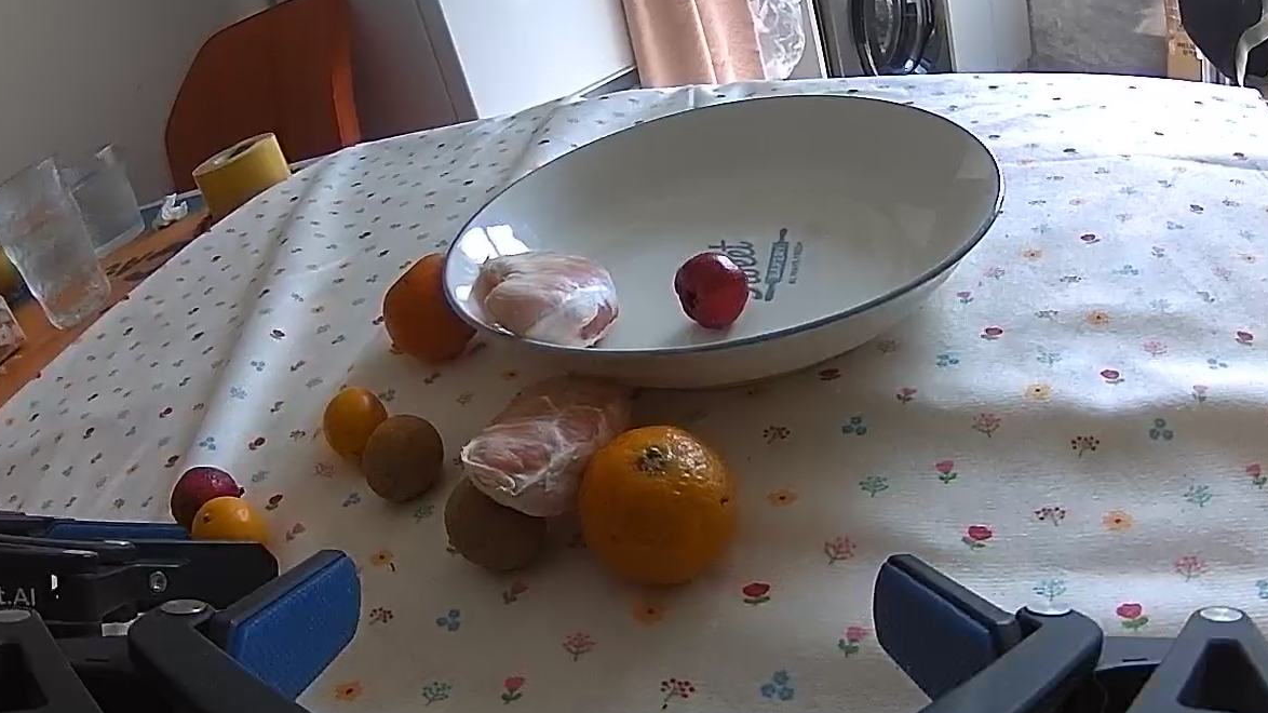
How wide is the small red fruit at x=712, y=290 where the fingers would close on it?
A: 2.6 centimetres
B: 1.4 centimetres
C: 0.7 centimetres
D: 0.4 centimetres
A
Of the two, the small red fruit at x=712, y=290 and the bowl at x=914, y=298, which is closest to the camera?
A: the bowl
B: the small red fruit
A
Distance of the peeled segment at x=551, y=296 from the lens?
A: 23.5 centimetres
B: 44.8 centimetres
A
